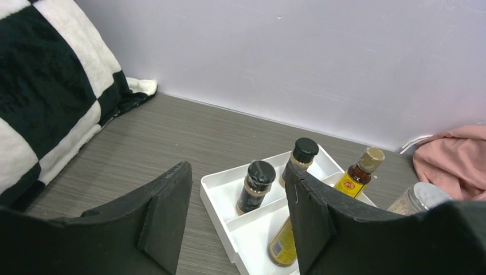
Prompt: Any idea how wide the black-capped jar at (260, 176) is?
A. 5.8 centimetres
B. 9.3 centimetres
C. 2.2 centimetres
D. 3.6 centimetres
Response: D.

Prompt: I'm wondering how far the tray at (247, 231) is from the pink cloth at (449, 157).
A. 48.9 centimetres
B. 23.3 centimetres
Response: A.

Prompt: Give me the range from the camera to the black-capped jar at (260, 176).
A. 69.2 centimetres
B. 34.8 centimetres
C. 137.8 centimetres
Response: B.

